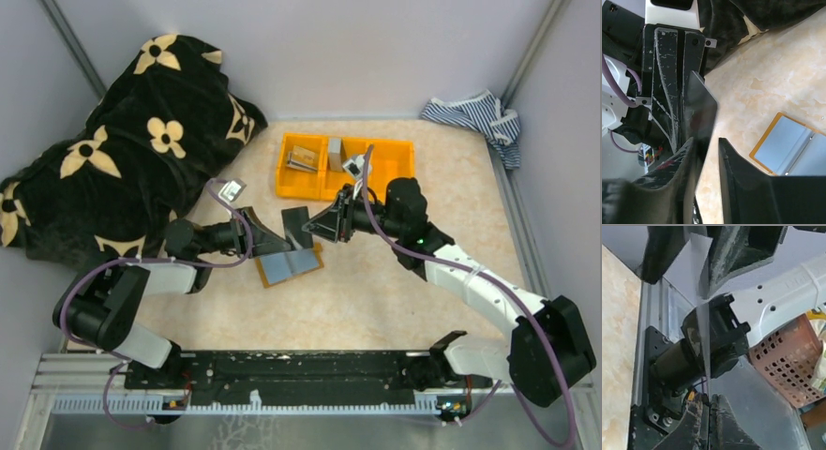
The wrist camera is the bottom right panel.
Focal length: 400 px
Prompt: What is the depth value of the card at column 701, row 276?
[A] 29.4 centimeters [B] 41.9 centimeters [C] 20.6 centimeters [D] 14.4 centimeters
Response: [D]

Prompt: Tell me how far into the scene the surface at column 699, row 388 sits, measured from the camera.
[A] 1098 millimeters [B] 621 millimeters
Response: [B]

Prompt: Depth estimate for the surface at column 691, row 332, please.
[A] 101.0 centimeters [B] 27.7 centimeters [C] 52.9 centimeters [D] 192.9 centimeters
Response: [C]

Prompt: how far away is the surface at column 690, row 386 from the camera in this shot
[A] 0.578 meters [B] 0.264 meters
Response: [A]

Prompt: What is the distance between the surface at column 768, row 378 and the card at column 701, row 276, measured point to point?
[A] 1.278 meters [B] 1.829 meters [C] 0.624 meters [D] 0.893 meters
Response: [D]

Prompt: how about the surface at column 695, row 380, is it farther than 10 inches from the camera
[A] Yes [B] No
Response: [A]

